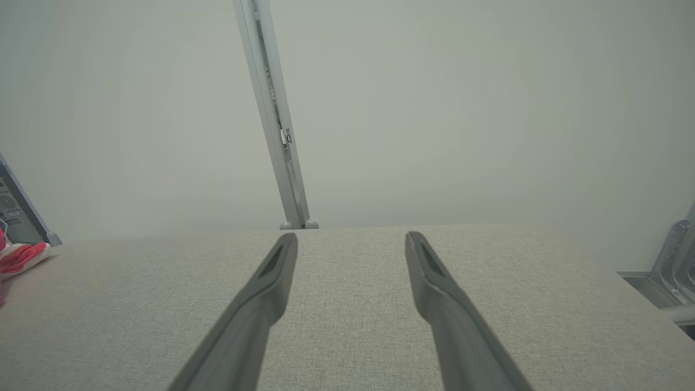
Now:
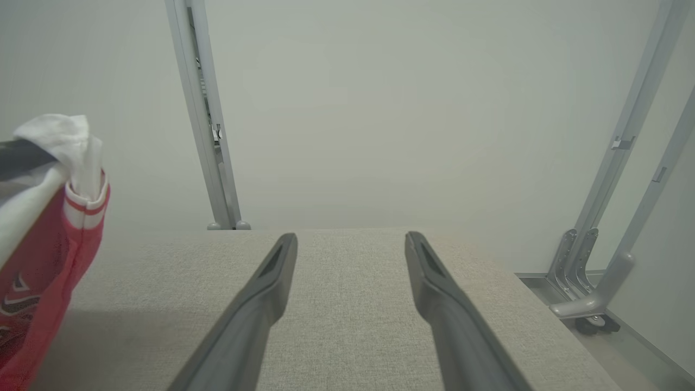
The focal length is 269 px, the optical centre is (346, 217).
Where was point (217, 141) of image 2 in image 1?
[286, 144]
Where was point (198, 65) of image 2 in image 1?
[268, 74]
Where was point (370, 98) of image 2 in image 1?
[437, 87]
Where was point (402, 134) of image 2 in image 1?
[472, 122]
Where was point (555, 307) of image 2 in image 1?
[663, 312]
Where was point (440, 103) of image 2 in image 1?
[516, 84]
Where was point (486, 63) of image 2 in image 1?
[571, 34]
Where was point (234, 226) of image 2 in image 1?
[303, 224]
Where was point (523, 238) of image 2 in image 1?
[621, 232]
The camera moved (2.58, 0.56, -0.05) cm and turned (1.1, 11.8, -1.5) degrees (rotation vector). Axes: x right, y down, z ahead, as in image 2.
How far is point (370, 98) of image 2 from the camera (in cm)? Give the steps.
In image 1: (437, 87)
Lens distortion: small
Without the rotation = (437, 87) rotated by (-1.1, -11.8, 1.5) degrees = (381, 101)
Parallax in x = 381 − 370 = 11 px
Pixels from centre = 381 − 346 = 35 px
Depth = (focal length × move right − pixels from centre × move ahead) ÷ parallax = (269 × 2.58 − 35 × (-0.05)) ÷ 11 = (694.02 − (-1.75)) ÷ 11 = 695.77 ÷ 11 = 63.3 cm
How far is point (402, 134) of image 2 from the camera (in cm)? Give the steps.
In image 1: (472, 122)
Lens distortion: small
Without the rotation = (472, 122) rotated by (-1.1, -11.8, 1.5) degrees = (411, 137)
Parallax in x = 411 − 402 = 9 px, too small to triangulate
Depth by eye ≈ 66.1 cm
